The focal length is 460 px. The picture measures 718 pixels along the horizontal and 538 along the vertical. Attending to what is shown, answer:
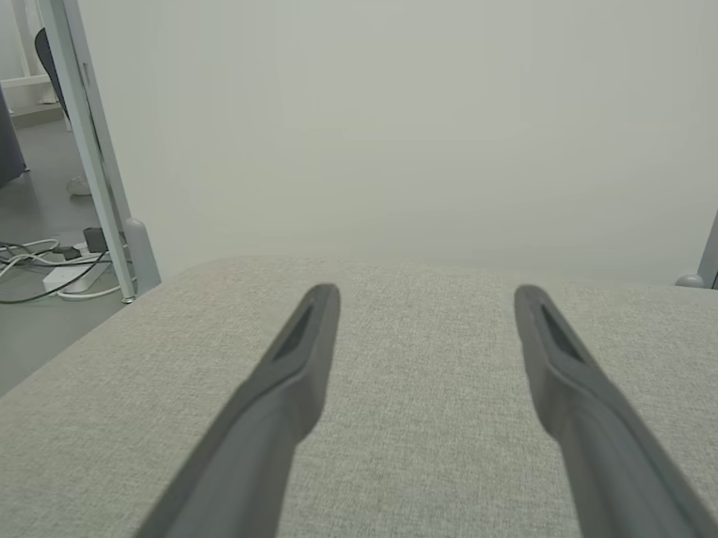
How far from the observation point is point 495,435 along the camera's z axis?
9.49 inches

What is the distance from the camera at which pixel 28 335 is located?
3.509ft

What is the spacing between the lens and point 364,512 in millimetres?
216

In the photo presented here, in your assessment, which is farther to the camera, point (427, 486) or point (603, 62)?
point (603, 62)

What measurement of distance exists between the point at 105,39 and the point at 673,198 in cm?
88.4

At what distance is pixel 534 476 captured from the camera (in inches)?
8.50

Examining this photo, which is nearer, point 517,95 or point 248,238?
point 517,95

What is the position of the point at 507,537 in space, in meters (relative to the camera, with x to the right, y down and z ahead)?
(0.065, 0.119, 0.193)

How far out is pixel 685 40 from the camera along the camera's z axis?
502 mm

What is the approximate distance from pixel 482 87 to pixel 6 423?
59.3cm

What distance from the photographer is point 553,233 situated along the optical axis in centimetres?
66.8

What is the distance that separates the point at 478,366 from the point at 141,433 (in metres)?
0.199

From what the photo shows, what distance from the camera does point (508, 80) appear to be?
23.44 inches

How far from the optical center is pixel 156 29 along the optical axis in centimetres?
73.4

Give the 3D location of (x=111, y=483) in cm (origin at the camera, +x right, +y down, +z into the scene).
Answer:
(-12.1, 10.7, 24.9)

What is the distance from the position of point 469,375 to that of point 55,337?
40.65 inches

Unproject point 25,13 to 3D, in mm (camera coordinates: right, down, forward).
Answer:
(-1924, -1489, 2946)

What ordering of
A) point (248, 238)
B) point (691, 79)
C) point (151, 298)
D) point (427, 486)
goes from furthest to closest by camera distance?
point (248, 238), point (691, 79), point (151, 298), point (427, 486)

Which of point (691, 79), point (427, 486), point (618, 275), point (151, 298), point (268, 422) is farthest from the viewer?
point (618, 275)

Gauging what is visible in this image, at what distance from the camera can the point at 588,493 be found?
0.198 feet

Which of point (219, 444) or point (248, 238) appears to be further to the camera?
point (248, 238)

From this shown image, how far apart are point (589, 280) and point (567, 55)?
33.5 cm

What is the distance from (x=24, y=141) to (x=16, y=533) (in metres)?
2.928
